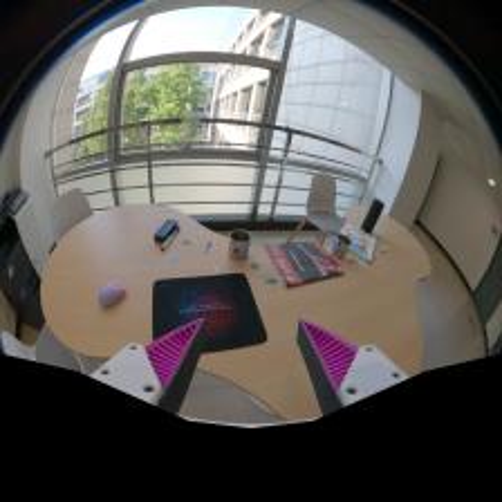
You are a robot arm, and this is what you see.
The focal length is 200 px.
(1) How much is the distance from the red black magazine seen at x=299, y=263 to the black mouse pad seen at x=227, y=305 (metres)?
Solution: 0.324 m
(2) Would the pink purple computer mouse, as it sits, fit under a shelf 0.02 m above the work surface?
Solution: No
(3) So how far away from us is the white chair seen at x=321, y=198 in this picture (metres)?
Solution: 1.702 m
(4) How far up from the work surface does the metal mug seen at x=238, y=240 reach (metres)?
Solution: 0.079 m
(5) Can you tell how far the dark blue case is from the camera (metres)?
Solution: 0.721 m
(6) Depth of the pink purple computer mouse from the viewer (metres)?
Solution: 0.440 m
